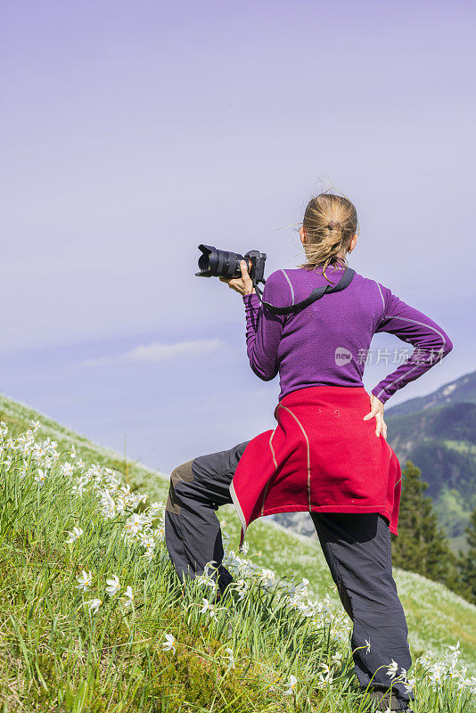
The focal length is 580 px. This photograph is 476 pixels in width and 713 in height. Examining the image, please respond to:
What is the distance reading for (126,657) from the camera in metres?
3.80

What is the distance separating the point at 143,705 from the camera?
3.42 meters

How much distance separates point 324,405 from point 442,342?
119cm

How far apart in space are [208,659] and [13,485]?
237 cm

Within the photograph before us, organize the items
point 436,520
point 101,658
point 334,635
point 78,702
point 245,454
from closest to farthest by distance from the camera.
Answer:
point 78,702 < point 101,658 < point 245,454 < point 334,635 < point 436,520

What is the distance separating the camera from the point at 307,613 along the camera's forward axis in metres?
5.44

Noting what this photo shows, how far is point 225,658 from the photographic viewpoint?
3.95 m

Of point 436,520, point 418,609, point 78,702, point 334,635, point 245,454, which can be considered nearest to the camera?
point 78,702

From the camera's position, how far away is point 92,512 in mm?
5566

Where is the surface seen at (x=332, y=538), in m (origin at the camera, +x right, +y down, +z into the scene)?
(0.72, 1.40, 4.48)

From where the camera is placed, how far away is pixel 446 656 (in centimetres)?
577

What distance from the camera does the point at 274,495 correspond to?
4445 mm

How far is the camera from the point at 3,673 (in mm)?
3414

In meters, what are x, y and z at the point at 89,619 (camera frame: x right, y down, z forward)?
(-0.98, 1.74, 3.87)

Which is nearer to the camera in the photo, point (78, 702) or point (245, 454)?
point (78, 702)

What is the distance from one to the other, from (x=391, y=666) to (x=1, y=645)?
2.76 m

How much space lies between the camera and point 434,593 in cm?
2330

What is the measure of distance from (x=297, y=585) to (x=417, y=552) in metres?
61.5

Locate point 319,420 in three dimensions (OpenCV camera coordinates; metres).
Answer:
(0.59, 0.46, 4.24)

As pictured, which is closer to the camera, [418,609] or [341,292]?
[341,292]

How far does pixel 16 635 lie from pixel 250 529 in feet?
66.3

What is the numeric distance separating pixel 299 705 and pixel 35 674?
73.7 inches
